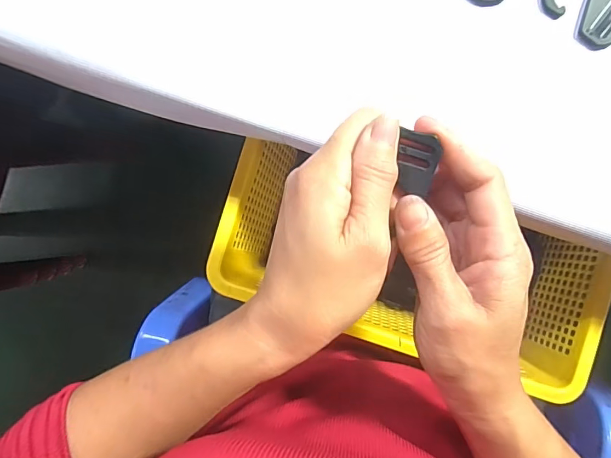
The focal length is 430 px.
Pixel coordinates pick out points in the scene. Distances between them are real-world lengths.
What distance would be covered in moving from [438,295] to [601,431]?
13.04 inches

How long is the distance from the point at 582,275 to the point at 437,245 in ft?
0.74

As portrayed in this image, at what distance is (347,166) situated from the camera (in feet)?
0.60

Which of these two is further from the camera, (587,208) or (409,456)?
(587,208)

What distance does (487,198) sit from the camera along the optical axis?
0.610ft

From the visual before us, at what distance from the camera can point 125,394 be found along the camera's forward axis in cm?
22.6

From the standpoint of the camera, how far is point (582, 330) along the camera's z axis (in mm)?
317

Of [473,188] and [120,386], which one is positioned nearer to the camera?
[473,188]

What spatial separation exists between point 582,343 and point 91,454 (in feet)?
1.09

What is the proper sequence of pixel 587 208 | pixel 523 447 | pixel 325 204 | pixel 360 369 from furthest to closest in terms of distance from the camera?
pixel 587 208
pixel 360 369
pixel 523 447
pixel 325 204

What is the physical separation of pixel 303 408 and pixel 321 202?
153 mm

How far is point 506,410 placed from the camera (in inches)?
7.67

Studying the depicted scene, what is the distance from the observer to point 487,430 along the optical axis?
0.653 feet

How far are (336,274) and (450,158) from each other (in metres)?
0.07

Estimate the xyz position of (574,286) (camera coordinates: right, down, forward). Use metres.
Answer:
(0.222, 0.048, 0.339)

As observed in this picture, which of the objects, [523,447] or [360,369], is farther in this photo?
[360,369]

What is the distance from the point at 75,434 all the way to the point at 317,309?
153mm

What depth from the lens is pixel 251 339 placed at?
196mm

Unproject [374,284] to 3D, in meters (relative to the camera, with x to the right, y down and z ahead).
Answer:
(0.030, 0.024, 0.184)

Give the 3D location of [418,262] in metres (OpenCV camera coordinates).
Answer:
(0.050, 0.015, 0.185)

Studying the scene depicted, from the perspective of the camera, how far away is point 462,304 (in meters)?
0.18

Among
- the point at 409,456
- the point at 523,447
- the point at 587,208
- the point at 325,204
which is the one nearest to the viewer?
the point at 325,204

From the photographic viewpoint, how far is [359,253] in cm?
17.5
